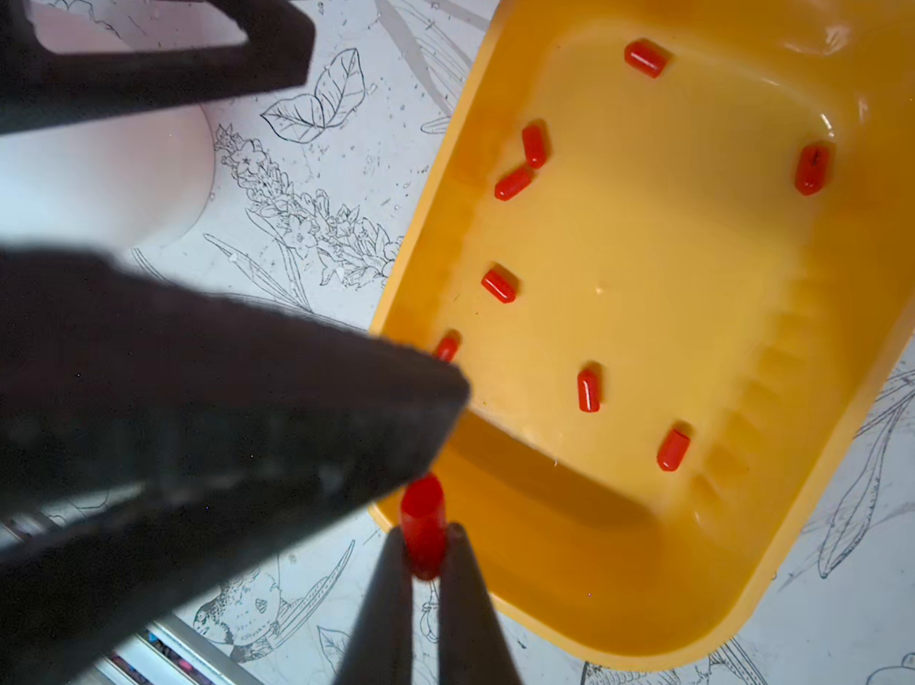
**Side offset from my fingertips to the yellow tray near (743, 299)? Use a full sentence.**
The lateral offset of the yellow tray near (743, 299) from the gripper fingertips is 144 mm to the right.

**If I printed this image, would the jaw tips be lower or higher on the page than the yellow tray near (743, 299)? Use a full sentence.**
The jaw tips are lower in the image.

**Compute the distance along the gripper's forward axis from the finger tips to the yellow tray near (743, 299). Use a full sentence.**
Looking down the gripper's axis, the fingertips are behind the yellow tray near (743, 299) by 134 mm.

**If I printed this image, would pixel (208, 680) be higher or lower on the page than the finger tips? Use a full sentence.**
In the image, pixel (208, 680) appears lower than the finger tips.

